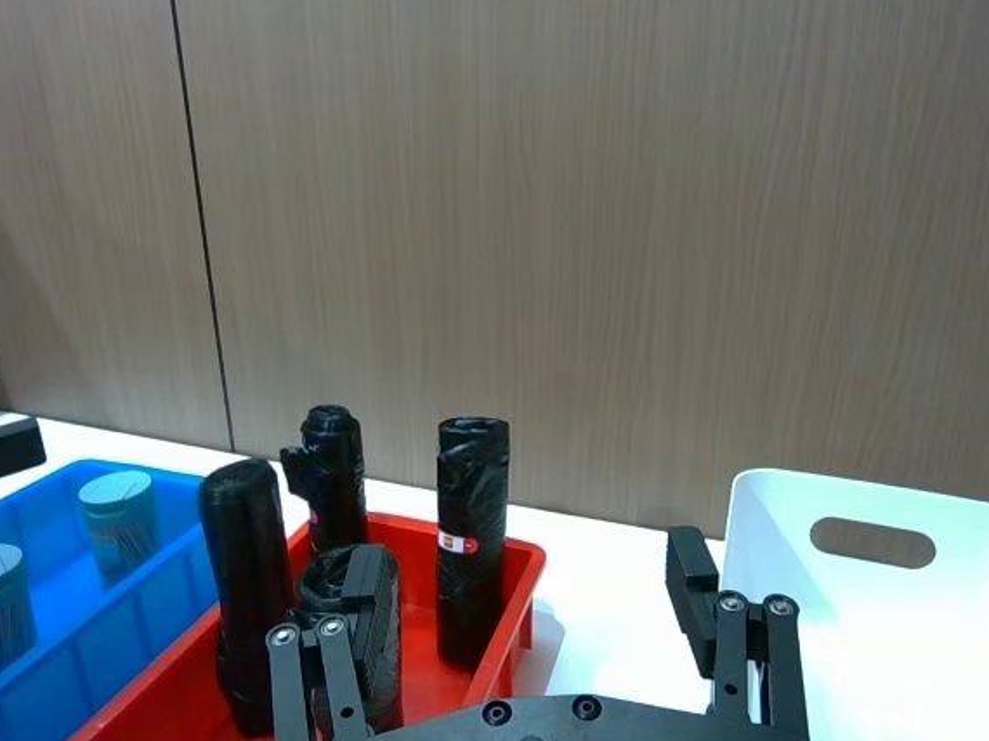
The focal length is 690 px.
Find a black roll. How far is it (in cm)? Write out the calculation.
Position in the image: (471, 441)
Opposite edges: (466, 665), (474, 419)
Size in pixels = √((474 - 466)² + (665 - 419)²) = 246 px
Real size ≈ 16.3 cm
Distance from the camera = focal length · real size / size in pixels = 690 · 16.3 / 246 = 45.7 cm
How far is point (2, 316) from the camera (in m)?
0.780
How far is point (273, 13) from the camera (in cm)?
57.9
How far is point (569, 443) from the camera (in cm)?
61.5
